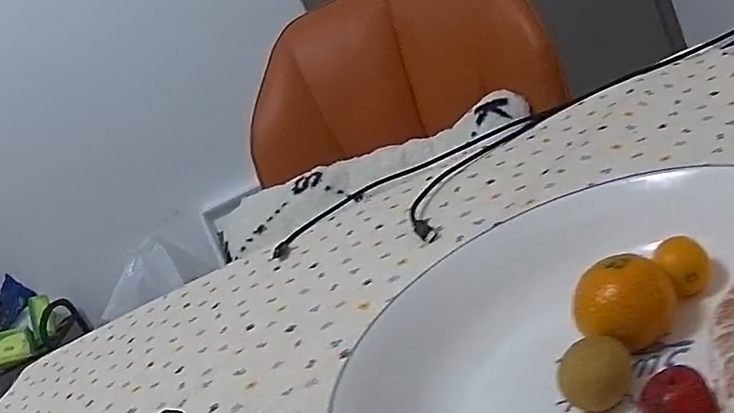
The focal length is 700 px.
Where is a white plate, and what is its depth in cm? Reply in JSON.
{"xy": [470, 326], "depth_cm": 30.1}
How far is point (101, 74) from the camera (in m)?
1.658
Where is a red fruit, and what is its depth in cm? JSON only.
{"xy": [676, 396], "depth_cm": 19.9}
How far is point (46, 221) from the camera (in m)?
1.793
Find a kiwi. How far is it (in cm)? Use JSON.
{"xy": [595, 373], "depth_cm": 22.7}
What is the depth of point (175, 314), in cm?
54.5
